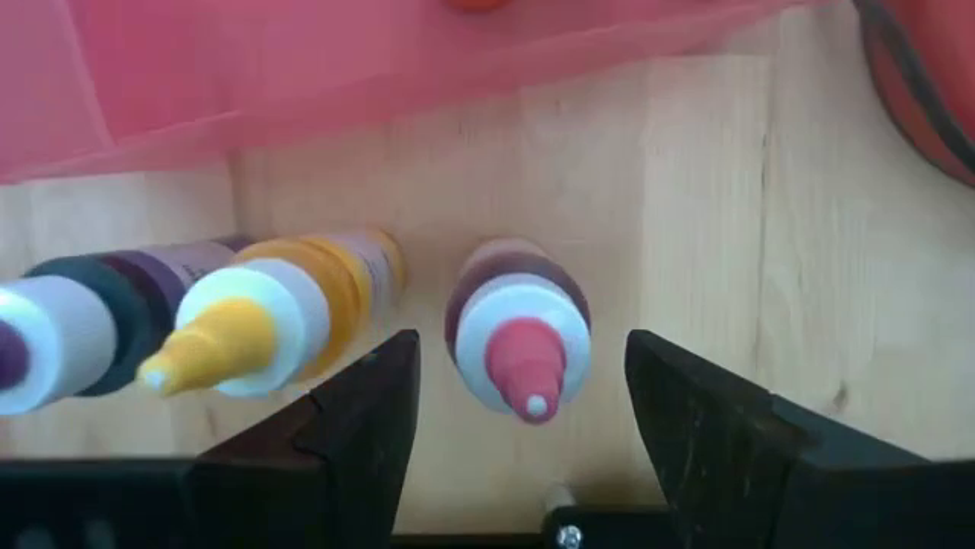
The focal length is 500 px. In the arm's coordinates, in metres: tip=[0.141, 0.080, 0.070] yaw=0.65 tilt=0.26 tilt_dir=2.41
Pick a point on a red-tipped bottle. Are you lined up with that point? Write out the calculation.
Red-tipped bottle: at (515, 343)
Spot straight below the gripper: (534, 357)
Gap right in the image ~ -0.004 m
Gap up in the image ~ 0.009 m
Image right, in the arm's axes = (cos(yaw), sin(yaw)) = (cos(0.65), sin(0.65)) = (0.796, 0.605)
Image up, in the arm's axes = (-sin(yaw), cos(yaw)) = (-0.605, 0.796)
Move = gap right * image right + gap up * image up = -0.004 * (0.796, 0.605) + 0.009 * (-0.605, 0.796) = (-0.009, 0.005) m
Target = tip + move = (0.141, 0.080) + (-0.009, 0.005) = (0.132, 0.085) m
Distance to move = sqrt((-0.009)**2 + 0.005**2) = 0.010 m
Lined up (within 0.02 m)? 0.010 < 0.02, so yes
